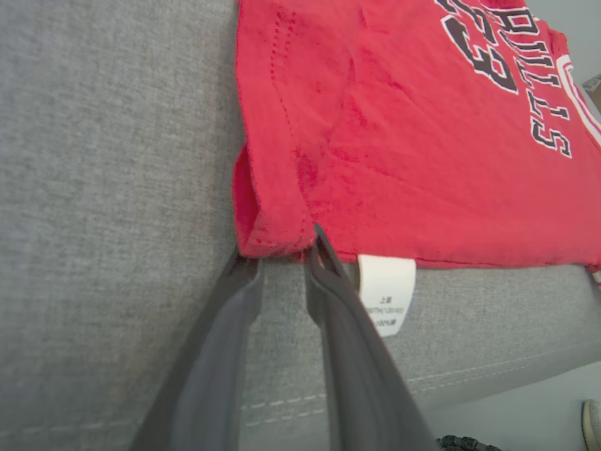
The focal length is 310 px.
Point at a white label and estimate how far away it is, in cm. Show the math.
Position in the image: (387, 271)
Edge pixels: (387, 257), (387, 336)
Span in pixels = 336 - 257 = 79 px
Real span ≈ 3.0 cm
Distance from the camera = focal length · real span / span in pixels = 310 · 3.0 / 79 = 11.8 cm
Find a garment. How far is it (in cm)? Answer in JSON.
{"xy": [428, 145], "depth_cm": 13.9}
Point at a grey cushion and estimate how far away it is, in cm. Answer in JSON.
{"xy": [58, 130], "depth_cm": 7.2}
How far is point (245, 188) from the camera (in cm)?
8.9
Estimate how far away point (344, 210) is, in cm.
11.0
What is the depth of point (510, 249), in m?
0.149
